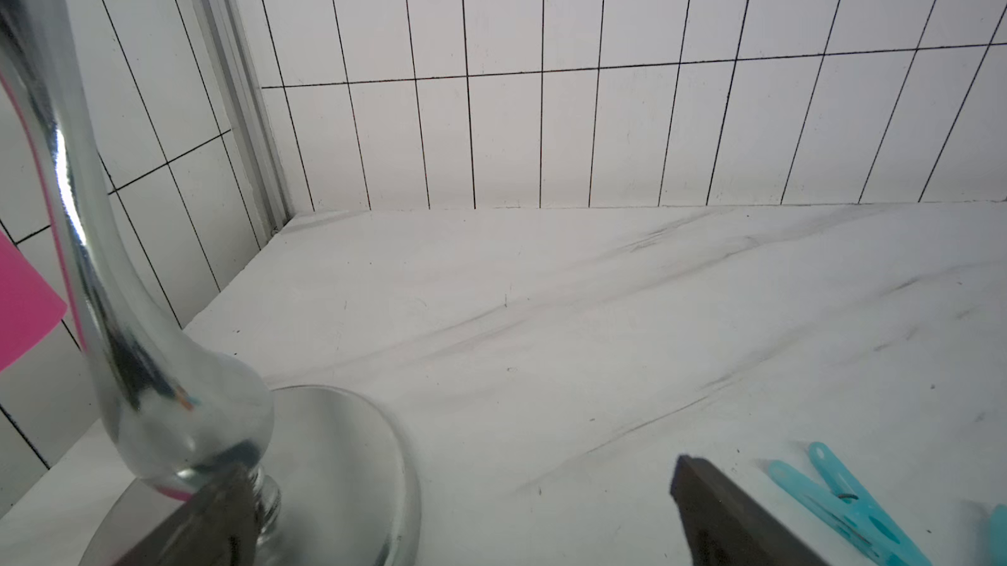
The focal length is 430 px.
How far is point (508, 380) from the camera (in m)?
0.270
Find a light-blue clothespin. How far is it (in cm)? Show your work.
Position in the image: (845, 507)
Opposite edges: (838, 532), (870, 495)
Apparent size = sqrt((870 - 838)^2 + (532 - 495)^2) = 49 px
Actual size: about 2.3 cm
Distance from the camera = focal length * actual size / apparent size = 430 * 2.3 / 49 = 20.2 cm
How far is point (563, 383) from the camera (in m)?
0.264
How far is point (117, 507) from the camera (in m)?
0.199
